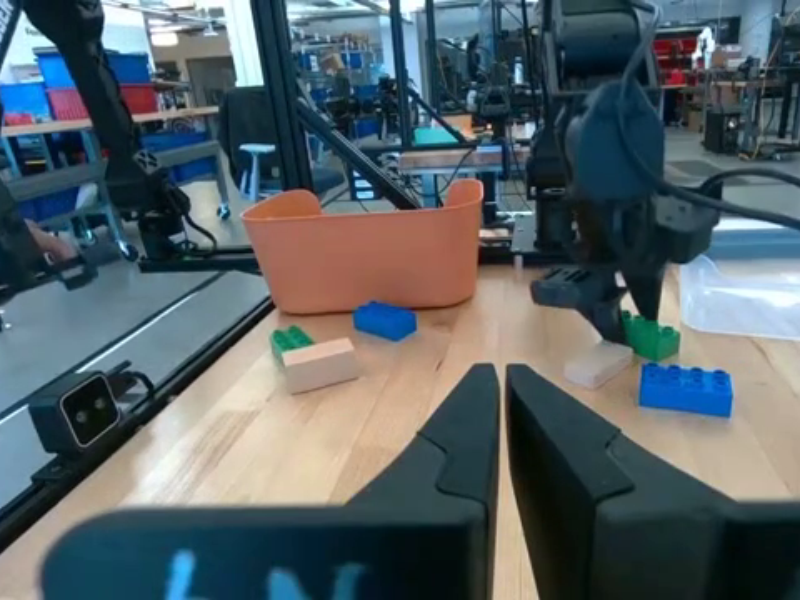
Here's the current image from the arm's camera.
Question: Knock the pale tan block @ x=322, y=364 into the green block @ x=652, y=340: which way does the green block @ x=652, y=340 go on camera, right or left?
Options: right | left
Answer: right

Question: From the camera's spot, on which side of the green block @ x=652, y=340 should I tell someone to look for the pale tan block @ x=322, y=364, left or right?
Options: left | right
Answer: left

